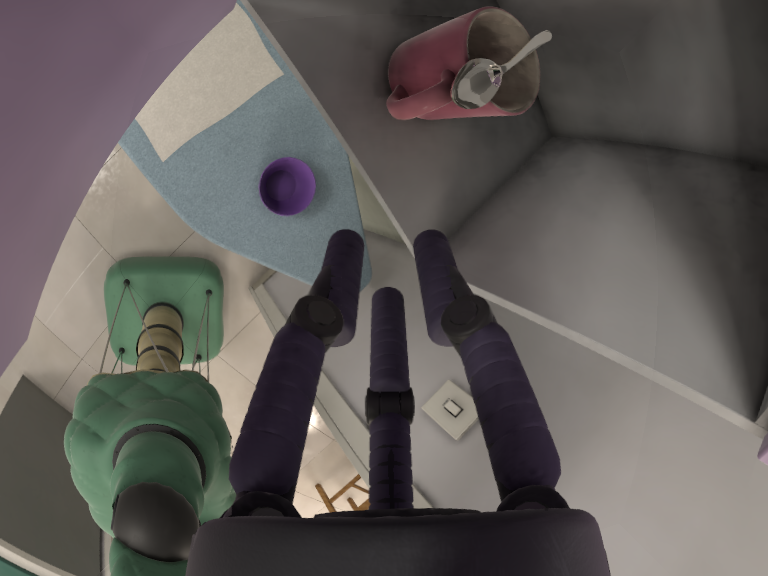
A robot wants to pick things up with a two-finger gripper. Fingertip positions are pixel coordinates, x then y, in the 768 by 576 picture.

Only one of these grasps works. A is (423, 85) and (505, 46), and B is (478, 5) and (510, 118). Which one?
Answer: B

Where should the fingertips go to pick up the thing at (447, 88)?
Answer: [[473, 6], [493, 124]]

